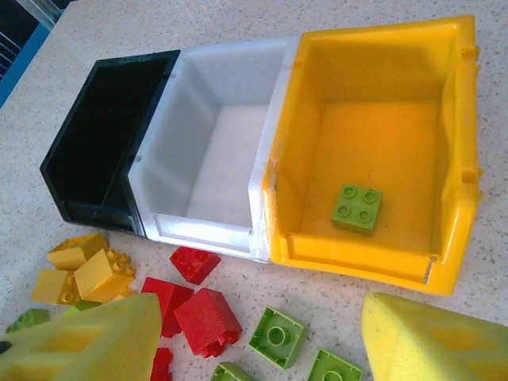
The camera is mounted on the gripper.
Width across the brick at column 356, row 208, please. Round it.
about 3 cm
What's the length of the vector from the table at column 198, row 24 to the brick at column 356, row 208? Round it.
about 37 cm
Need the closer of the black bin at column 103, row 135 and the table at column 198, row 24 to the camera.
the black bin
